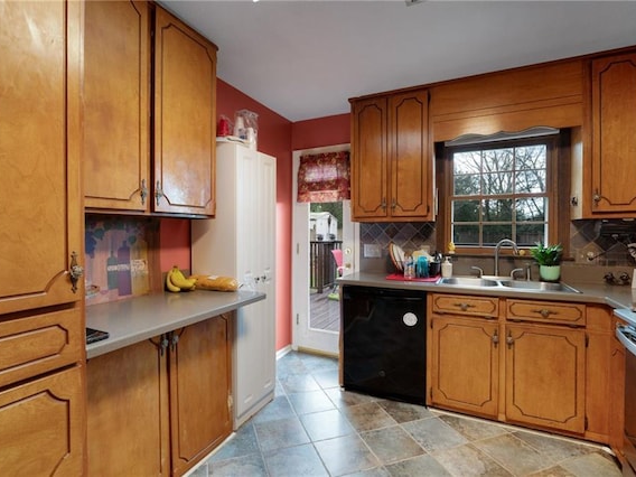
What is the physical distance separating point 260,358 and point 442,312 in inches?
53.7

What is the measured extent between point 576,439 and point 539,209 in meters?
1.64

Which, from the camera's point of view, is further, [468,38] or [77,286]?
[468,38]

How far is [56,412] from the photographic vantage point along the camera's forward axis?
972 millimetres

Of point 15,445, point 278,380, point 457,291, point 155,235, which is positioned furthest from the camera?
point 278,380

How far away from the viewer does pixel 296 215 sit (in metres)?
3.55

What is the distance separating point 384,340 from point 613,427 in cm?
138

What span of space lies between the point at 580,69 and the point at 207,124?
2519 mm

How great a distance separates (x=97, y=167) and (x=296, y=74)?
1.63 m

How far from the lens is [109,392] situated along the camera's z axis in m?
1.32

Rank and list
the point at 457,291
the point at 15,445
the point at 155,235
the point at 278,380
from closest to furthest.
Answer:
the point at 15,445, the point at 155,235, the point at 457,291, the point at 278,380

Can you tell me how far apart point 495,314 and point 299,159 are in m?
2.33

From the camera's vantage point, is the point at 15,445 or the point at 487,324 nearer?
the point at 15,445

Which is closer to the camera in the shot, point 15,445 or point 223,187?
point 15,445

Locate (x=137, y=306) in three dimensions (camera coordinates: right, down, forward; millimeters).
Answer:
(-942, 352, 1661)

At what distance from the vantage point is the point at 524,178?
9.22 feet

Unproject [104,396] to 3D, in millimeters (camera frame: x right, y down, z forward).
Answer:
(-875, 649, 1304)

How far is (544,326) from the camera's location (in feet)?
7.06

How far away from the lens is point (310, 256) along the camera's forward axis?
358 cm

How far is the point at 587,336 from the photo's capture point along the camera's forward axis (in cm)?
206

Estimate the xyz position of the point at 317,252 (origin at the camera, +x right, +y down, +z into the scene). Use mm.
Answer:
(-15, 163, 3803)

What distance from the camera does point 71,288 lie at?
1.00m

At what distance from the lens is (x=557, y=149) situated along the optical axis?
2.67 metres
